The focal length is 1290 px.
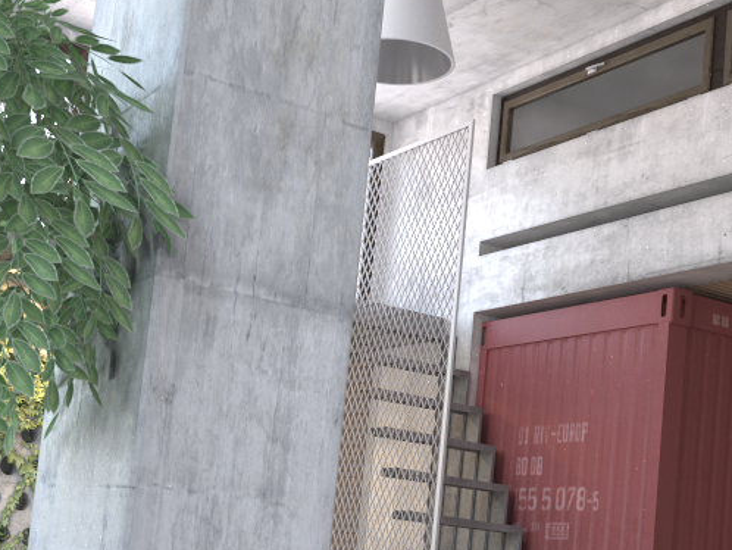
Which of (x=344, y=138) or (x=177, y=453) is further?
(x=344, y=138)

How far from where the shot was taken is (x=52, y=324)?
1.97m

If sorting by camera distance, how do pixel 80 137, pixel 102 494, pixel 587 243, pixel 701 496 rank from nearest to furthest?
1. pixel 80 137
2. pixel 102 494
3. pixel 701 496
4. pixel 587 243

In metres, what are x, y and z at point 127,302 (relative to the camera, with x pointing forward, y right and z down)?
(2.17, -0.40, 0.05)

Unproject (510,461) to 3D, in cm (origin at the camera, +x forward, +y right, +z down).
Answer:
(953, 105, 137)

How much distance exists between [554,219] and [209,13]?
7386mm

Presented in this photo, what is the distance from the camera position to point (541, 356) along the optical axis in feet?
31.2

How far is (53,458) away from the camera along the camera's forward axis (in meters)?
2.46

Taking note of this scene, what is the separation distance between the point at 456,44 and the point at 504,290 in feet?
6.08

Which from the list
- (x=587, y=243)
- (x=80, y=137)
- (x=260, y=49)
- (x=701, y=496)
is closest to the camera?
(x=80, y=137)

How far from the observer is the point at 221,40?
234 centimetres

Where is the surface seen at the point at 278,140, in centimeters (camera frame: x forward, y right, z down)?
(238, -16, -24)

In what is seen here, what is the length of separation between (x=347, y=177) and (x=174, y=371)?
52 cm

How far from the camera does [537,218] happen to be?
9712 millimetres

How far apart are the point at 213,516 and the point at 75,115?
0.72m

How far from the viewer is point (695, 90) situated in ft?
28.8

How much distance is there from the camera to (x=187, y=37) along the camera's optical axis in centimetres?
230

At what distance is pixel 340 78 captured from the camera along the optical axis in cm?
247

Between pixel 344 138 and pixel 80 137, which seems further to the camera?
pixel 344 138

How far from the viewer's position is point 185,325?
221 cm

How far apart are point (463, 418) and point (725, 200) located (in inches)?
104

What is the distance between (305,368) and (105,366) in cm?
37
